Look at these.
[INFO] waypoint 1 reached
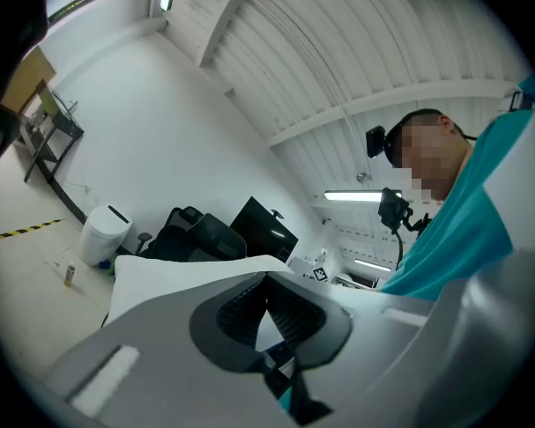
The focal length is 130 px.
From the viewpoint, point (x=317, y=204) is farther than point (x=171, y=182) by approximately 1.4 meters.
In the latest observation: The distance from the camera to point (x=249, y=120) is 2.0 meters.
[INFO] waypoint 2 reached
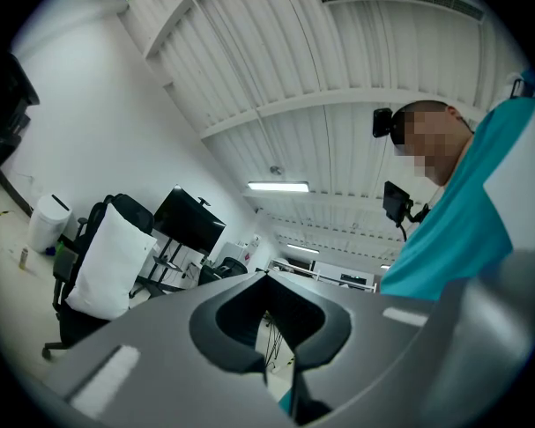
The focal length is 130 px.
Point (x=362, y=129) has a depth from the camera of 1.2 meters.
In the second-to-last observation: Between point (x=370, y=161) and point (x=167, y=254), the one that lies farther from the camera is point (x=370, y=161).
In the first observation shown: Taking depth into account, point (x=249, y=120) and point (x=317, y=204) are 2.2 meters apart.
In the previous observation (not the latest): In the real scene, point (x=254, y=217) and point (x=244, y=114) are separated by 1.8 meters, point to point.
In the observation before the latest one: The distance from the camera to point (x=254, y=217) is 1.8 meters.
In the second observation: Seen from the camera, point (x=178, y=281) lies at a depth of 2.1 meters.
